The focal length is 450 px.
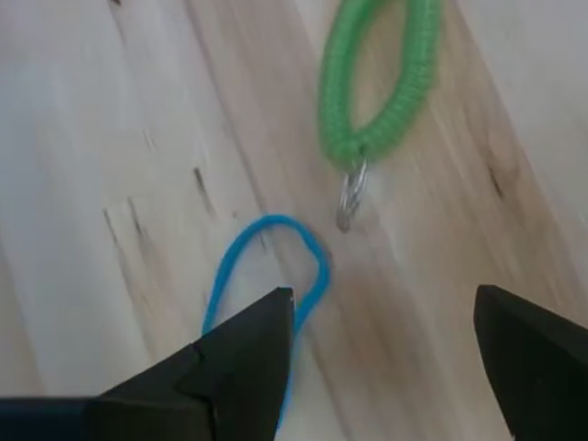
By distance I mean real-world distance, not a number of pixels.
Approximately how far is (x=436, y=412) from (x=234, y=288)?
0.070 metres

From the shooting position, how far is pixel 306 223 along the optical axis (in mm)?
136

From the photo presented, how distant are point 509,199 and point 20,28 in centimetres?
18.2

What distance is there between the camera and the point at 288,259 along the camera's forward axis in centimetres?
13.7

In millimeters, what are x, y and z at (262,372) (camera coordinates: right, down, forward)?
(-5, 27, 79)

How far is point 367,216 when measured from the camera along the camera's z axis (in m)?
0.130

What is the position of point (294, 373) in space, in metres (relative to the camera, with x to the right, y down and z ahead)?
(0.000, 0.046, 0.135)

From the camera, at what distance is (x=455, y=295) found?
0.394 feet

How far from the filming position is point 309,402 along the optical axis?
13.3 centimetres

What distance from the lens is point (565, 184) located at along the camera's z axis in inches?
4.42

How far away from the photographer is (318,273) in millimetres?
133

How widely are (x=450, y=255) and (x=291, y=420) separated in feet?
0.225

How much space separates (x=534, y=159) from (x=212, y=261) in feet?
0.330

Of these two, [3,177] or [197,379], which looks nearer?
[197,379]

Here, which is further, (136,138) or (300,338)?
(136,138)

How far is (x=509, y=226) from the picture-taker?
116 millimetres

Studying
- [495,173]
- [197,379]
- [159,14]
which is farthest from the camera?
[159,14]

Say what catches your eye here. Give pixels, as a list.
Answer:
- blue band (262, 274)
